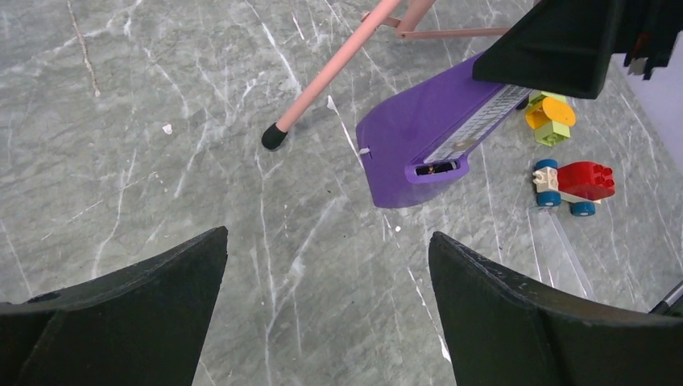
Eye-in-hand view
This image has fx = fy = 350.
Robot, is the stand leg located at x=276, y=133 under 10 cm from your finger tips? Reply YES or NO.
NO
Need the left-right offset of the metronome wrt the fingertips. Give it in centimetres.
right: 7.7
remaining fingertip advance to the metronome (centimetres)? Number only.
16.4
